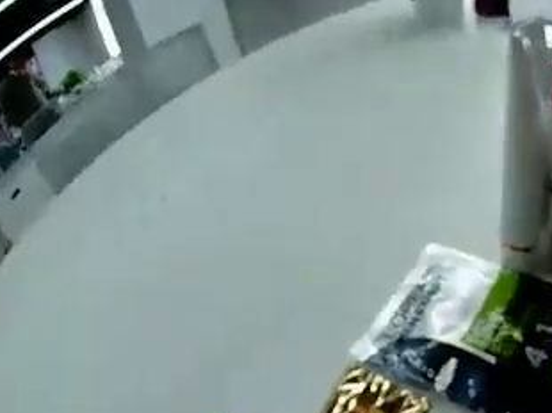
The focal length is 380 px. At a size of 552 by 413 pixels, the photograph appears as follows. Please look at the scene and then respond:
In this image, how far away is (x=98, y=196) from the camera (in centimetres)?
72.6

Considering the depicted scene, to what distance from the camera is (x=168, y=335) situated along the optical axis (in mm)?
338

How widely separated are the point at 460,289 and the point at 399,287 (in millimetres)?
47

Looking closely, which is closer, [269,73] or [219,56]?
[269,73]

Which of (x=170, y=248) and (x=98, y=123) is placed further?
(x=98, y=123)

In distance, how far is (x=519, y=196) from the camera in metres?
0.19

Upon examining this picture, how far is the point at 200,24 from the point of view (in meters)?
1.79

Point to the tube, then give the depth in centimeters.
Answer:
(526, 139), 16.5 centimeters

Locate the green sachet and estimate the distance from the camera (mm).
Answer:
(499, 342), 198 mm

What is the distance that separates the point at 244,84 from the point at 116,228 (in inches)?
18.78

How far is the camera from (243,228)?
0.41 metres

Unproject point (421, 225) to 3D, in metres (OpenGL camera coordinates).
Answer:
(0.126, -0.015, -0.313)

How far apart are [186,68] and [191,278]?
1691 mm

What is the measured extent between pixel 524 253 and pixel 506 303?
38 millimetres

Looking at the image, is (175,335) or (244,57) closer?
(175,335)

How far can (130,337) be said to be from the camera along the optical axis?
1.186 ft

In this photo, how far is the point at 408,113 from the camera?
1.583 ft

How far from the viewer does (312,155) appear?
479 mm

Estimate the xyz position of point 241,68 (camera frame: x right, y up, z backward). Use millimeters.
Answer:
(-124, 398, -1059)
